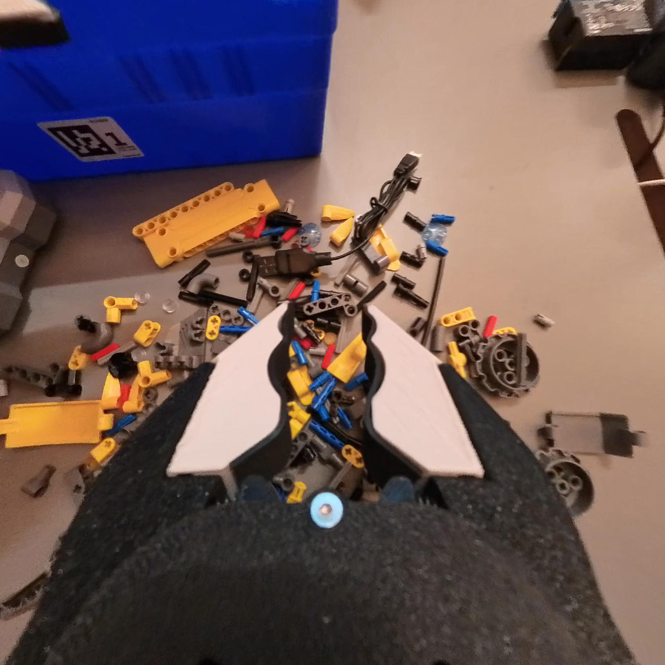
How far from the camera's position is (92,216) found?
191mm

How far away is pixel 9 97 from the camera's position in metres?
0.134

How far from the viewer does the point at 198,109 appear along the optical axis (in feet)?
0.504

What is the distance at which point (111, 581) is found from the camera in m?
0.044

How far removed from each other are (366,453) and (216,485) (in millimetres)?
41

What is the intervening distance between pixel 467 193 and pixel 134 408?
25.9cm

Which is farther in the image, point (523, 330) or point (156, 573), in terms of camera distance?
point (523, 330)

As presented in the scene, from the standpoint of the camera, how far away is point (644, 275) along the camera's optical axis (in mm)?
192

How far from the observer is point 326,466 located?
16.7 centimetres

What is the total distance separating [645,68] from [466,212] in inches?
7.08

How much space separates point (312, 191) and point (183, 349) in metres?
0.139

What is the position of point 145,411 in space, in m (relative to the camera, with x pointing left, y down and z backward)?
(0.111, 0.047, -0.165)

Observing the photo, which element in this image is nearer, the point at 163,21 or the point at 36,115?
the point at 163,21

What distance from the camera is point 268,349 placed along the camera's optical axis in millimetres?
100

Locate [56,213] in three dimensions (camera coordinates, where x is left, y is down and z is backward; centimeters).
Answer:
(17.9, -7.7, -18.1)

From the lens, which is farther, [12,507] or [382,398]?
[12,507]

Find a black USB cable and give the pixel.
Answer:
(374, 223)

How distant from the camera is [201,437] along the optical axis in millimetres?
69
